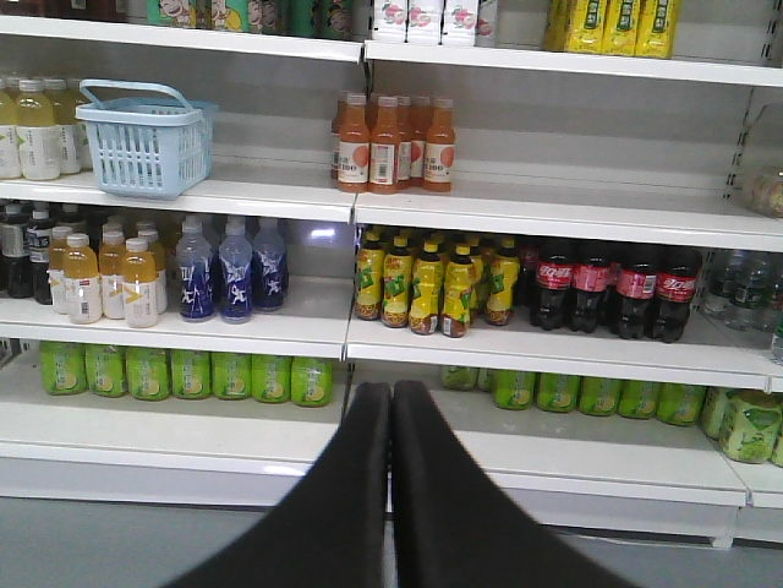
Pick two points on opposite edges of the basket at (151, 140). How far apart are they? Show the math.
True size ≈ 25.0 cm
Endpoints: (85, 136), (212, 145)
Size in the image = sqrt((212 - 85)^2 + (145 - 136)^2) = 127 px
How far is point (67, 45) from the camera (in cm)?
140.2
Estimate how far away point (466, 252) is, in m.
1.162
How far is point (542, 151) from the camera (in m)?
1.464
